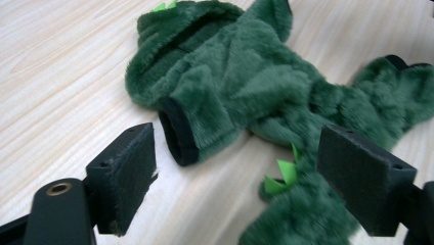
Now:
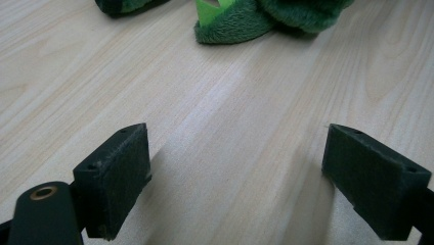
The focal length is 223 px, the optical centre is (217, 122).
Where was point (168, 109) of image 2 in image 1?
out of view
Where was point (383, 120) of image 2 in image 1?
out of view
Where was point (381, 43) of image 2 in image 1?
hidden
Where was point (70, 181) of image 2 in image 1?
on the gripper
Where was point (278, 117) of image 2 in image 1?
out of view
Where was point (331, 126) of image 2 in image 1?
on the gripper
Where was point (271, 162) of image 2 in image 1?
out of view
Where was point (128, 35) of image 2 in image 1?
[198, 183]
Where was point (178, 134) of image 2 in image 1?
out of view
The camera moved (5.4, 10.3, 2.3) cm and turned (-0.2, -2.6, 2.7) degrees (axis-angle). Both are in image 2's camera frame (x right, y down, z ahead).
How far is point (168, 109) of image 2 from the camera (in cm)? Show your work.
Match in image 1: out of view, so can't triangulate
Estimated depth: about 11.8 cm
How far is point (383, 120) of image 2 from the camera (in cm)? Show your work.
Match in image 1: out of view, so can't triangulate
Estimated depth: about 11.5 cm
